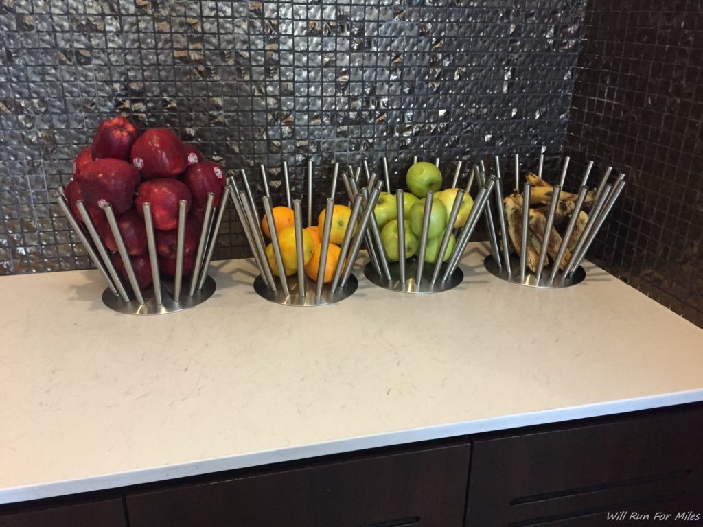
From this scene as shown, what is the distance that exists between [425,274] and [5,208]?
738 mm

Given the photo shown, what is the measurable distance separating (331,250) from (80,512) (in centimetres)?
54

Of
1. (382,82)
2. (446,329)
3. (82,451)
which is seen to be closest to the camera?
(82,451)

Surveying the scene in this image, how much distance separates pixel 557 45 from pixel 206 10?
67cm

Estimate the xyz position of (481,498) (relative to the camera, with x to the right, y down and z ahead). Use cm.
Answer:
(17, 30, 75)

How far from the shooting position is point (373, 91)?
1095 millimetres

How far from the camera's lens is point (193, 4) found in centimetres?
97

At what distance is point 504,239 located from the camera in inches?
41.5

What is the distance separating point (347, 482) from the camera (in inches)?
27.1

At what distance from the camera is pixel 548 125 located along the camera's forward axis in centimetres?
120

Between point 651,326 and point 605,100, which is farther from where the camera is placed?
point 605,100

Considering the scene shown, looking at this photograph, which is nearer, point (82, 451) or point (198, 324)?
point (82, 451)

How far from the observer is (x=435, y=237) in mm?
1030

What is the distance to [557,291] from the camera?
1019mm

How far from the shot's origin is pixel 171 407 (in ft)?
2.30

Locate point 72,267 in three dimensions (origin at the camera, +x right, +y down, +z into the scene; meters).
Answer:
(-0.51, 0.01, 1.07)

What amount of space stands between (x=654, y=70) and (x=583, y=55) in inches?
8.5

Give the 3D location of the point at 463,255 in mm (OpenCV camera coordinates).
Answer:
(225, -16, 1169)

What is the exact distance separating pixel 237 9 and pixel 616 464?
2.99ft

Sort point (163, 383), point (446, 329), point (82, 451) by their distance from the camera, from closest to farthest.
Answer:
point (82, 451) < point (163, 383) < point (446, 329)

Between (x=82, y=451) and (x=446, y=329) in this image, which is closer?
(x=82, y=451)

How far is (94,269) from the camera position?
3.53 feet

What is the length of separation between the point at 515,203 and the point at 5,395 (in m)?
0.87
